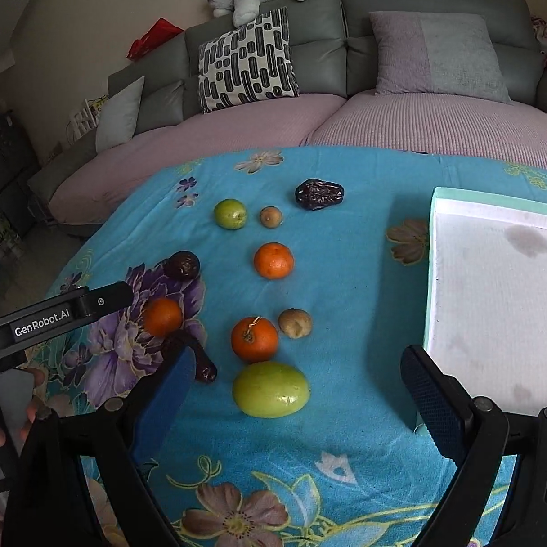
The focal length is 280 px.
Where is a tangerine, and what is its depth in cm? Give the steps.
Position in the image: (253, 338)
Edges: (230, 343), (278, 335)
Span in the image = √((278 - 230)² + (343 - 335)²) = 49 px
Physical span ≈ 3.6 cm
Distance from the camera = focal length × physical span / span in the image = 280 × 3.6 / 49 = 20.6 cm
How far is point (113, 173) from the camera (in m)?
0.808
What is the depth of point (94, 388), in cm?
20.2
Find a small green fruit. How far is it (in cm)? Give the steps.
Position in the image: (230, 215)
Edges: (230, 198), (230, 230)
Span in the image = 230 - 198 = 32 px
Physical span ≈ 3.9 cm
Distance from the camera = focal length × physical span / span in the image = 280 × 3.9 / 32 = 34.1 cm
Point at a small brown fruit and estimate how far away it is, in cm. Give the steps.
Position in the image: (294, 322)
Edges: (278, 323), (312, 323)
Span in the image = 312 - 278 = 34 px
Physical span ≈ 2.6 cm
Distance from the camera = focal length × physical span / span in the image = 280 × 2.6 / 34 = 21.4 cm
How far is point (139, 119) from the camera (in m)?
1.132
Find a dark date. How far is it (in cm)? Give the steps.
Position in the image: (319, 194)
Edges: (294, 192), (343, 197)
Span in the image = √((343 - 294)² + (197 - 192)²) = 49 px
Physical span ≈ 5.8 cm
Distance from the camera = focal length × physical span / span in the image = 280 × 5.8 / 49 = 33.1 cm
